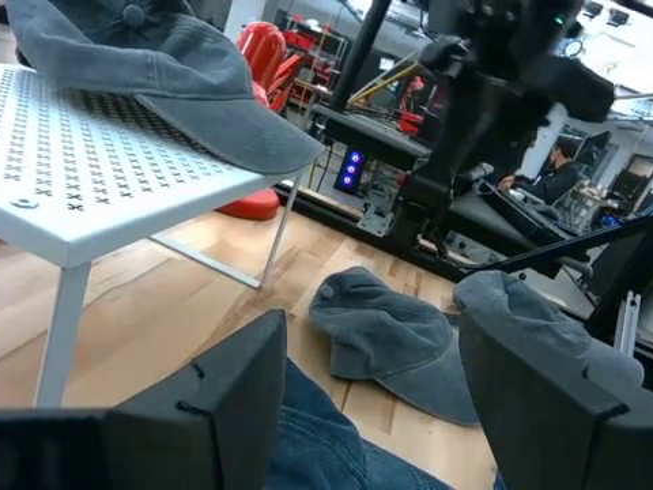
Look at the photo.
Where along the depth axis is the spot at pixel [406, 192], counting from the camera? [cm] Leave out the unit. 74.2
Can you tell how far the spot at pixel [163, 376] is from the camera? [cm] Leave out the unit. 34.7
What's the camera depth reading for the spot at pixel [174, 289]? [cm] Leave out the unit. 46.7
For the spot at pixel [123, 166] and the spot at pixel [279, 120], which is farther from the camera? spot at pixel [279, 120]
